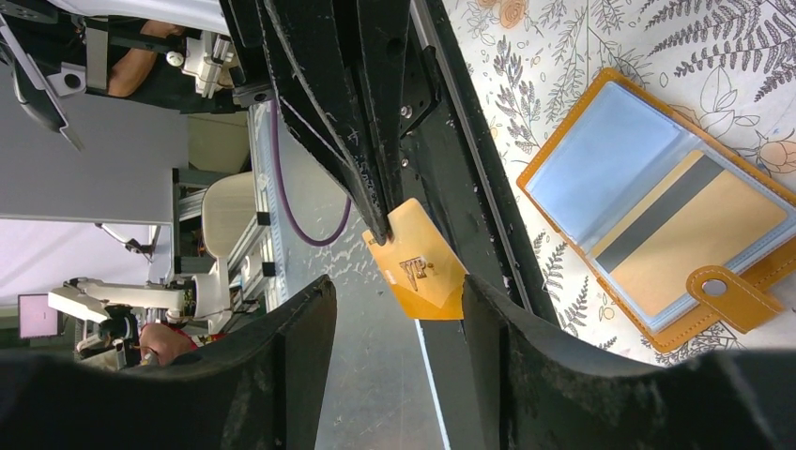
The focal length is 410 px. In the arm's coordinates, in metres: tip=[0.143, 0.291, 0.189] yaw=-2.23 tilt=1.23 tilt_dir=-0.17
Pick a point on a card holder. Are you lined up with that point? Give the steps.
Card holder: pixel (665, 210)
Going straight down, the gripper lands at: (623, 274)
Offset right in the picture ≈ 0.026 m
Offset up in the picture ≈ 0.037 m
Picture right, in the arm's axes = (cos(yaw), sin(yaw)) = (cos(-2.23), sin(-2.23)) = (-0.612, -0.790)
Picture up, in the arm's axes = (-sin(yaw), cos(yaw)) = (0.790, -0.612)
Move = offset right * picture right + offset up * picture up = 0.026 * (-0.612, -0.790) + 0.037 * (0.790, -0.612) = (0.013, -0.043) m
Goal = tip + move = (0.143, 0.291) + (0.013, -0.043) = (0.156, 0.248) m
Distance to move = sqrt(0.013^2 + (-0.043)^2) = 0.045 m
Lined up (within 0.02 m)? 0.045 >= 0.02, so no
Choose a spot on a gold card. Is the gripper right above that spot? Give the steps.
Gold card: pixel (421, 267)
Going straight down, the gripper lands at: (623, 274)
Offset right in the picture ≈ -0.017 m
Offset up in the picture ≈ 0.004 m
Picture right, in the arm's axes = (cos(yaw), sin(yaw)) = (cos(-2.23), sin(-2.23)) = (-0.612, -0.790)
Picture up, in the arm's axes = (-sin(yaw), cos(yaw)) = (0.790, -0.612)
Move = offset right * picture right + offset up * picture up = -0.017 * (-0.612, -0.790) + 0.004 * (0.790, -0.612) = (0.014, 0.011) m
Goal = tip + move = (0.143, 0.291) + (0.014, 0.011) = (0.157, 0.302) m
Distance to move = sqrt(0.014^2 + 0.011^2) = 0.018 m
Lined up (within 0.02 m)? 0.018 < 0.02, so yes
